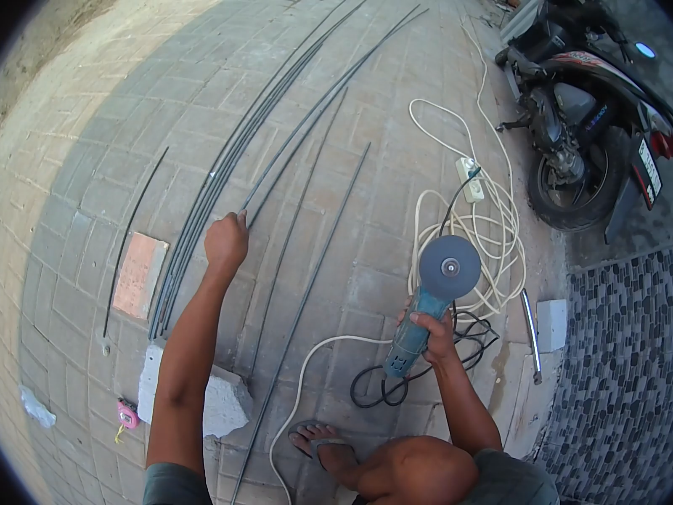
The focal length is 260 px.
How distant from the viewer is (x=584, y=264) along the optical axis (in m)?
0.807

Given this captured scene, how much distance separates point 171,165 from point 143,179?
97 millimetres

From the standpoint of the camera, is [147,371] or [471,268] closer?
[471,268]

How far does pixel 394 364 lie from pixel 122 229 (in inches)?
28.98

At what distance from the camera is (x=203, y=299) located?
35.7 cm

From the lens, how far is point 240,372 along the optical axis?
0.521 meters

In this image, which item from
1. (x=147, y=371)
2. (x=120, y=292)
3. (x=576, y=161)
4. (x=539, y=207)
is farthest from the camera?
(x=539, y=207)

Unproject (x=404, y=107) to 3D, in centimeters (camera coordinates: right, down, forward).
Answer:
(24.3, -53.6, 82.5)

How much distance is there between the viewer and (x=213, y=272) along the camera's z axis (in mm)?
398

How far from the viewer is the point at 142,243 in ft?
1.709

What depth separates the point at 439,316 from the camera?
405mm

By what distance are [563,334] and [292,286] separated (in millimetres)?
1076

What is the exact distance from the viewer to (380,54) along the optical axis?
904 millimetres

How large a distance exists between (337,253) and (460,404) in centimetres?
44.0

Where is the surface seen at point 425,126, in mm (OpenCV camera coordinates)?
(326, -473, 844)

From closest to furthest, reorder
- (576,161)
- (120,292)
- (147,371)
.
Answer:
(147,371)
(120,292)
(576,161)

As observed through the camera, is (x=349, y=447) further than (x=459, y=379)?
Yes

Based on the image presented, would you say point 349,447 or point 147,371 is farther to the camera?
point 349,447

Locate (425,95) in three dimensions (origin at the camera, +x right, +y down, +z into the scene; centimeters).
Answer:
(35.6, -64.7, 87.7)

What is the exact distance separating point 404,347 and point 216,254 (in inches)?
14.69

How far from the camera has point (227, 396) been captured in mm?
436

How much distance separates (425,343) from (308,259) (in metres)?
0.333

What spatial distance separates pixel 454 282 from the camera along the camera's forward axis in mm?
373
